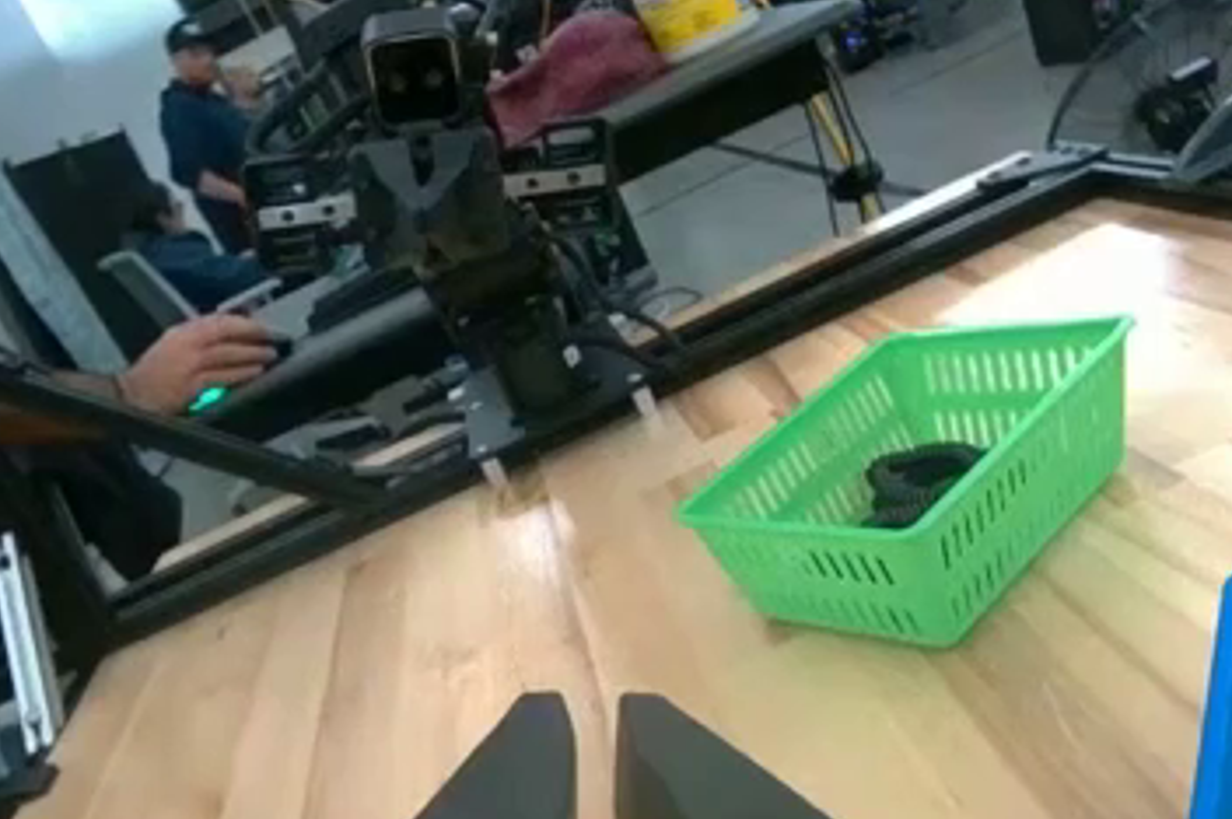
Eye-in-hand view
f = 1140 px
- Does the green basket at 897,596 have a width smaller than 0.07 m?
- No
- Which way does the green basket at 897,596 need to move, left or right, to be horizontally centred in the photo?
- Left
